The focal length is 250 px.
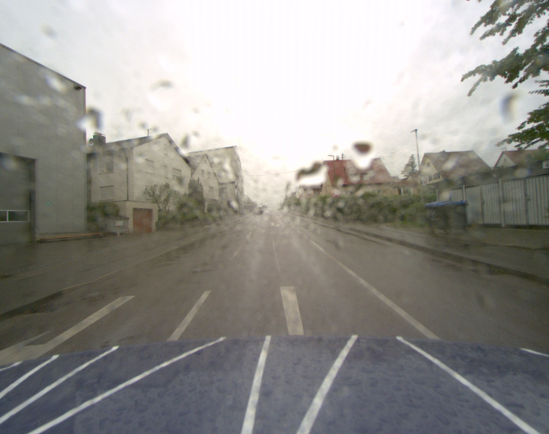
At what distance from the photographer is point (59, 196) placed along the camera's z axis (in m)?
16.1

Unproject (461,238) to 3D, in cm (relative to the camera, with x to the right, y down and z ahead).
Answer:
(719, 81, 1001)

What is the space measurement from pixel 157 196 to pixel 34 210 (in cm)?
1267

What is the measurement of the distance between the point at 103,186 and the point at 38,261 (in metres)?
19.2

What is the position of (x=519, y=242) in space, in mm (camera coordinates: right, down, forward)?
(7564, 779, 8093)

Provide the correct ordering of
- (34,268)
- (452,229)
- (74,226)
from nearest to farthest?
(34,268), (452,229), (74,226)

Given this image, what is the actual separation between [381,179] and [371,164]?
13.4 ft

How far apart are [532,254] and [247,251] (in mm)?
8330

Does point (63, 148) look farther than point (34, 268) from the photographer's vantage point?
Yes

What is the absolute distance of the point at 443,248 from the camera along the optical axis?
827 cm

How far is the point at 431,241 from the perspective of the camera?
9.92 metres

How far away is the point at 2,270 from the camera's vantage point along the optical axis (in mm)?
7247

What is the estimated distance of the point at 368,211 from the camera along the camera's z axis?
21914mm

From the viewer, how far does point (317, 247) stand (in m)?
10.3

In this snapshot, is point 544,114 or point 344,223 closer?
point 544,114

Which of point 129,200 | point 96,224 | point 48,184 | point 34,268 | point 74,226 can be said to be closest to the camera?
point 34,268

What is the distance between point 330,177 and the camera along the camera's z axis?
4407 cm

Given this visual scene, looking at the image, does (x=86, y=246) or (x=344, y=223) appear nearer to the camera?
(x=86, y=246)

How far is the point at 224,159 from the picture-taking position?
59.3 metres

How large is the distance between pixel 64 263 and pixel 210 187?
4047 cm

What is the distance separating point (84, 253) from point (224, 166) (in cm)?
5082

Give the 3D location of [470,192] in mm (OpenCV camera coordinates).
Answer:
(8584, -1076, 11313)

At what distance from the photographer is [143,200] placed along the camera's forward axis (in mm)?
25213
